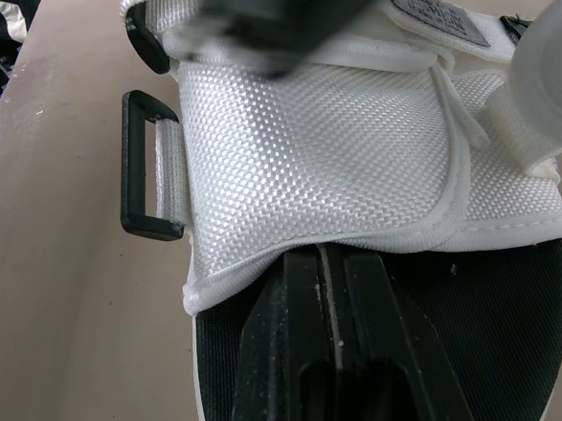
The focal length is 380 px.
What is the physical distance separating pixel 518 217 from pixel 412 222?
1.47 inches

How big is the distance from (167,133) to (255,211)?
33 mm

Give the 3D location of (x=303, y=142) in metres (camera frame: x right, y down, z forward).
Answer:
(0.005, -0.016, 0.087)

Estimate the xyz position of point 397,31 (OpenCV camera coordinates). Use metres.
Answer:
(0.031, -0.047, 0.097)

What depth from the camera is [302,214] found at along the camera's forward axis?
0.256 ft

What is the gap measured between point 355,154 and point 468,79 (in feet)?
0.181

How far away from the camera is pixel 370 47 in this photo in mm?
94

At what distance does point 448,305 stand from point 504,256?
0.021m

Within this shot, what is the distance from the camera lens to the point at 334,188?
0.264 feet

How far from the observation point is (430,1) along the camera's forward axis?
0.111 metres

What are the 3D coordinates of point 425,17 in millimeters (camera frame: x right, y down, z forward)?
(39, -52, 100)

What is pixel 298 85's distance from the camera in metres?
0.093

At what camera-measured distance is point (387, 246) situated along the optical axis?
0.252ft

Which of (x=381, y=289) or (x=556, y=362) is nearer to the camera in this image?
(x=381, y=289)

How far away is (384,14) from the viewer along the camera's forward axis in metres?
0.093

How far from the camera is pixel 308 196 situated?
80mm

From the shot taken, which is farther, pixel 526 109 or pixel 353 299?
pixel 526 109

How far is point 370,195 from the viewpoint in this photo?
8.0 cm

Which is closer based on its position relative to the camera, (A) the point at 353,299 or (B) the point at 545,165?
(A) the point at 353,299

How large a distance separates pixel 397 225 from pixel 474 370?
1.66 inches

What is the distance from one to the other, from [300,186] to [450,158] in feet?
0.131
